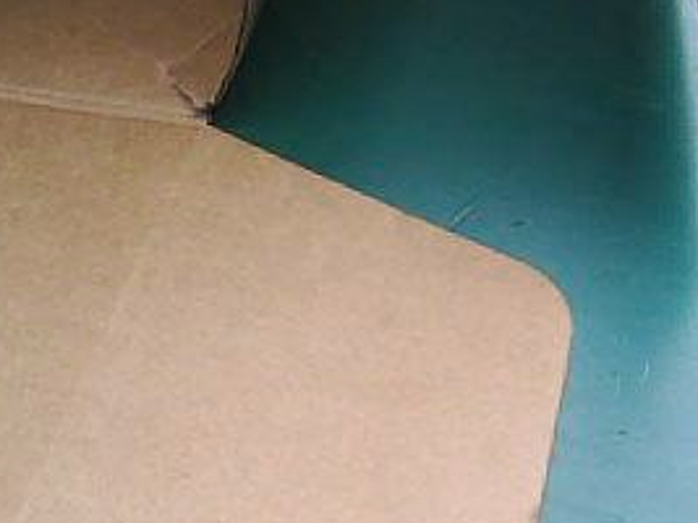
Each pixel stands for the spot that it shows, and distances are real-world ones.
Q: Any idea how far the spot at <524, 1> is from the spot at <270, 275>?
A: 11.0 centimetres
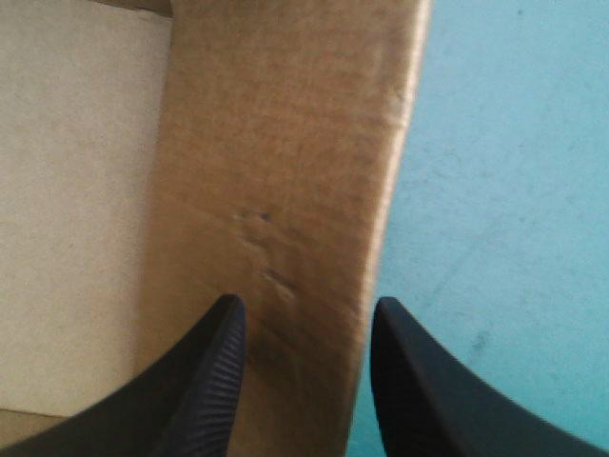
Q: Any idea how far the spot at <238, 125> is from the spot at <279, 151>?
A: 2.1 centimetres
